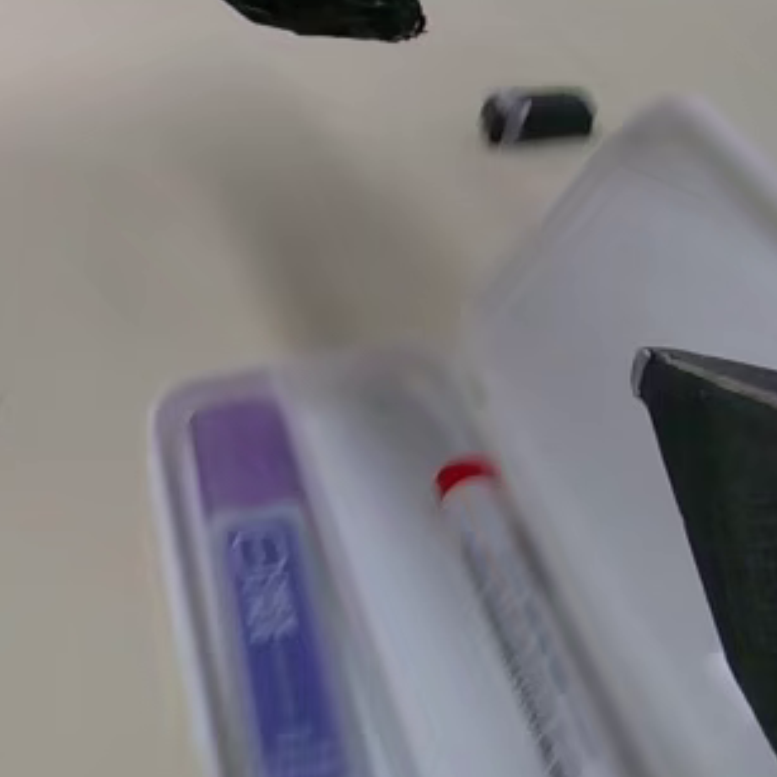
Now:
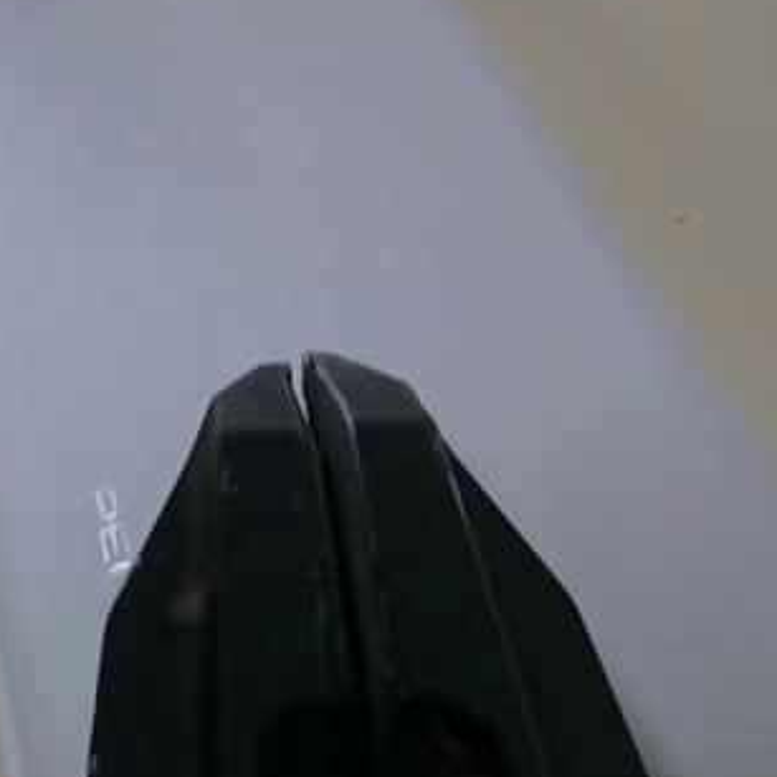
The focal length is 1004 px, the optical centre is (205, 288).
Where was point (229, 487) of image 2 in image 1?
on the gripper
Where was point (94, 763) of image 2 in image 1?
on the gripper
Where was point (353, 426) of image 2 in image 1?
on the gripper
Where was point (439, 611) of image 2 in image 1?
on the gripper
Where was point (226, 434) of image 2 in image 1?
on the gripper
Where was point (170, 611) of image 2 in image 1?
on the gripper
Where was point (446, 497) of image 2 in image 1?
on the gripper
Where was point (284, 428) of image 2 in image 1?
on the gripper
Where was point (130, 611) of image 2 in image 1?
on the gripper
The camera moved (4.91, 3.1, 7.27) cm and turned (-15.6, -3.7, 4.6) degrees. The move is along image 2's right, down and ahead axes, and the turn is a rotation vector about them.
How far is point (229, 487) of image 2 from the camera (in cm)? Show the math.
Same point in image 1: it moves with the camera, so can't triangulate
Estimated depth: about 7.1 cm
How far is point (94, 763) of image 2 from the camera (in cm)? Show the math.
Same point in image 1: it moves with the camera, so can't triangulate
Estimated depth: about 5.9 cm
